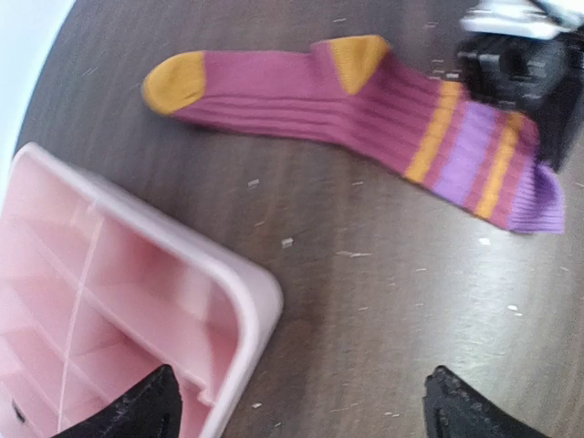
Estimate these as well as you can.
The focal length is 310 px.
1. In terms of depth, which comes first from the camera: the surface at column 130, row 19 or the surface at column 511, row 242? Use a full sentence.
Of the surface at column 511, row 242 and the surface at column 130, row 19, the one nearer the lens is the surface at column 511, row 242.
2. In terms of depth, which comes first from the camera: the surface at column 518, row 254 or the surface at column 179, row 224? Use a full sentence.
Of the surface at column 179, row 224 and the surface at column 518, row 254, the one nearer the lens is the surface at column 518, row 254.
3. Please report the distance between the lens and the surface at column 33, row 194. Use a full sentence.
Measured from the camera, the surface at column 33, row 194 is 18.4 cm away.
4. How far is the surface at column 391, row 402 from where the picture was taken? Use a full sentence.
The surface at column 391, row 402 has a depth from the camera of 18.0 cm.
